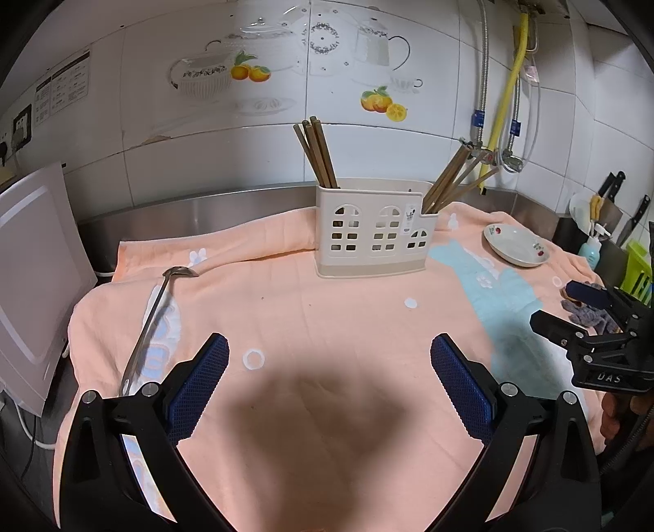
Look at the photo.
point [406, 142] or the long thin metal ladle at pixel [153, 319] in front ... The long thin metal ladle at pixel [153, 319].
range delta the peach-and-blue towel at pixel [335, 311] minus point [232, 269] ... -5.0 cm.
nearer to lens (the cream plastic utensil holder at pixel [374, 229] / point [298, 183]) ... The cream plastic utensil holder at pixel [374, 229].
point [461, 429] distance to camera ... 18.8 cm.
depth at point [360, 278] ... 39.6 cm.
